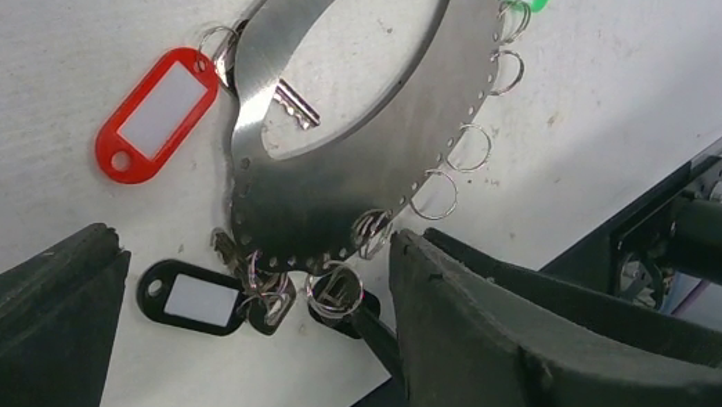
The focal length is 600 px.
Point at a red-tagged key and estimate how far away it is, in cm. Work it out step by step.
Position in the image: (165, 107)
Opposite edges: (108, 175), (206, 58)
Apparent span = sqrt((206 - 108)^2 + (175 - 58)^2) = 153 px
Real span ≈ 4.9 cm
Distance from the camera = focal length * real span / apparent span = 600 * 4.9 / 153 = 19.2 cm
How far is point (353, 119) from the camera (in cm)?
24.7
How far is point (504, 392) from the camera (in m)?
0.07
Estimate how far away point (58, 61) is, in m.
0.17
